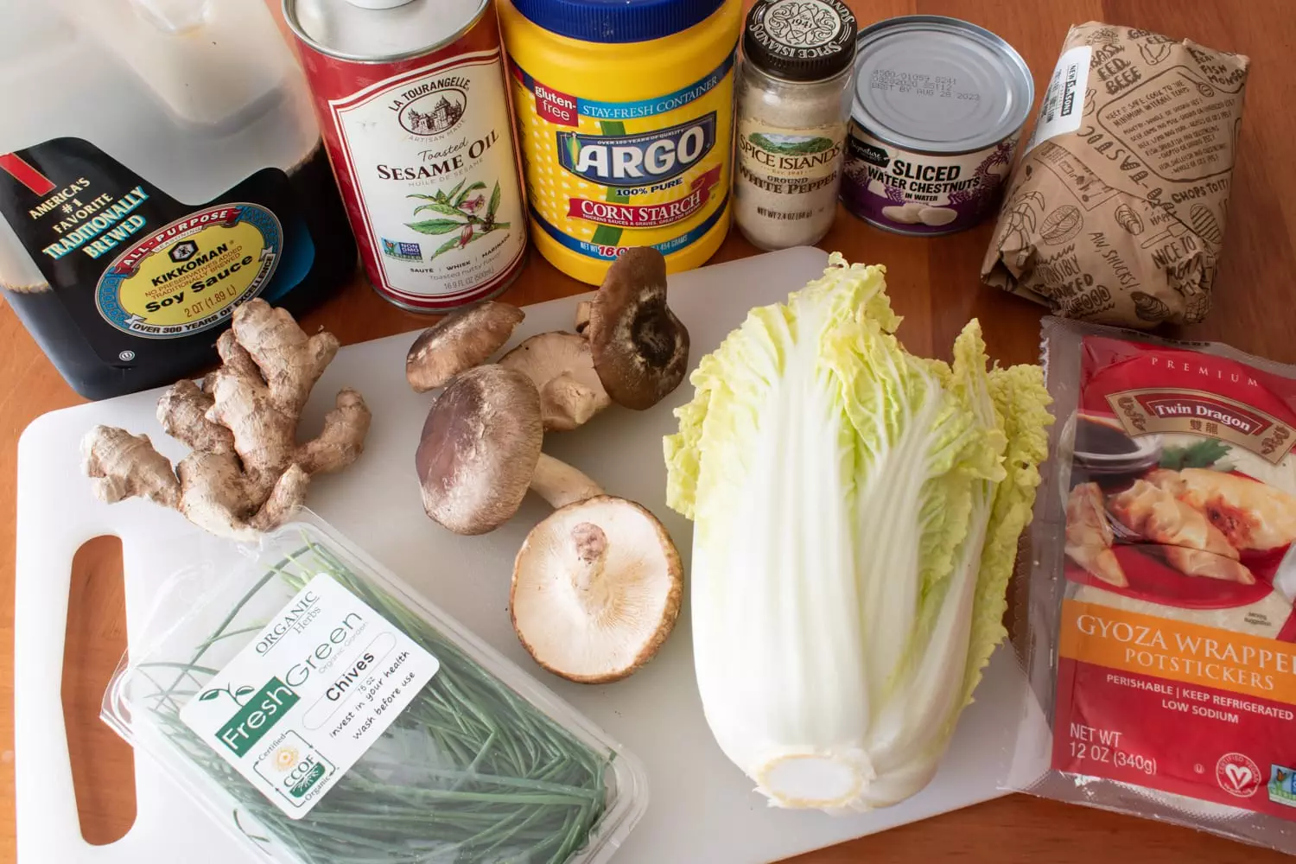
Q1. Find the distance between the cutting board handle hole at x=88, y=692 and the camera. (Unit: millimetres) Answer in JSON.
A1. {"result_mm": 493}

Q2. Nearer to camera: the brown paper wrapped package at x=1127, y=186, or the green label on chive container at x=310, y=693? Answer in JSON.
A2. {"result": "green label on chive container"}

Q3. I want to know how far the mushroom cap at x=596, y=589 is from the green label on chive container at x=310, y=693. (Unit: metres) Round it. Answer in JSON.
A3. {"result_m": 0.10}

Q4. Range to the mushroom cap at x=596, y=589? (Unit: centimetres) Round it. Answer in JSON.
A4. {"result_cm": 47}

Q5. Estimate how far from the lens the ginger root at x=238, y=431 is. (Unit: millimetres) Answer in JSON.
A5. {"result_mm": 502}

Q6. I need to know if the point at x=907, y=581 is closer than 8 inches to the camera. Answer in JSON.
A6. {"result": false}

